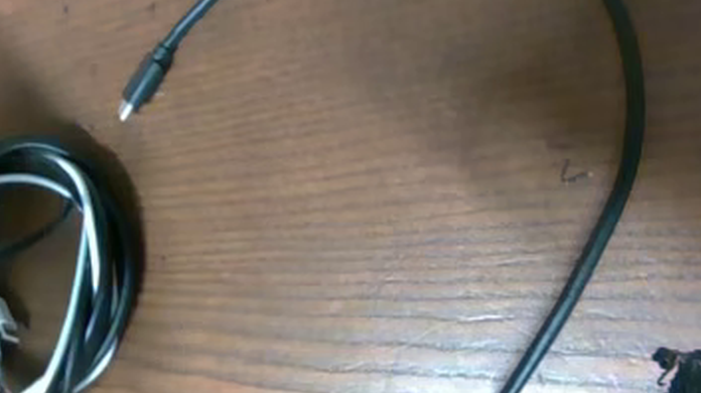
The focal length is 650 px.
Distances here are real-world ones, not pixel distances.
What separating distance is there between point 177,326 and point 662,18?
18.8 cm

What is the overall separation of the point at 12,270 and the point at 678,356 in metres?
0.257

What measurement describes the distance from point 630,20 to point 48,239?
0.765ft

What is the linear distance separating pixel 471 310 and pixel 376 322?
0.031 metres

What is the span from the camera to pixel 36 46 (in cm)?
27.6

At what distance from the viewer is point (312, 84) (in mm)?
220

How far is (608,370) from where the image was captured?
179 millimetres

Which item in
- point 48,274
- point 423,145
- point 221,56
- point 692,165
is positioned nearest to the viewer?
point 692,165

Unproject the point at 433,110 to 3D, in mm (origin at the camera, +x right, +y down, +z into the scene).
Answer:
(26, -27, 202)

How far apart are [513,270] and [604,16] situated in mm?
76

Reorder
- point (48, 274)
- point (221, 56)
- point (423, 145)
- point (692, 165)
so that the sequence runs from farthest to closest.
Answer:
point (48, 274)
point (221, 56)
point (423, 145)
point (692, 165)

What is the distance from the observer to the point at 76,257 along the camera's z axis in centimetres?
26.1

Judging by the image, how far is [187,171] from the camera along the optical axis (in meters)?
0.240

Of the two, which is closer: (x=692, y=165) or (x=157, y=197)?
(x=692, y=165)

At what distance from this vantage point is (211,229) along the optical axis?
0.234 metres

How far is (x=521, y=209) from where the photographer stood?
0.624 ft

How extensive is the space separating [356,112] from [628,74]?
0.082 meters

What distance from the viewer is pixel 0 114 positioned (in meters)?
0.284

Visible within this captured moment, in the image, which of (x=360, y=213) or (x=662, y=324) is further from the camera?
(x=360, y=213)

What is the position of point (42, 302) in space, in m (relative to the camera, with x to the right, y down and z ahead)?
(-0.131, 0.045, 0.268)

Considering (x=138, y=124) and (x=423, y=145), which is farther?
(x=138, y=124)

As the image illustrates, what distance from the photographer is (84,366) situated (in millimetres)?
238

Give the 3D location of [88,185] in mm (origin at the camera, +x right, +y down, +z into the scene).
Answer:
(-101, -4, 242)
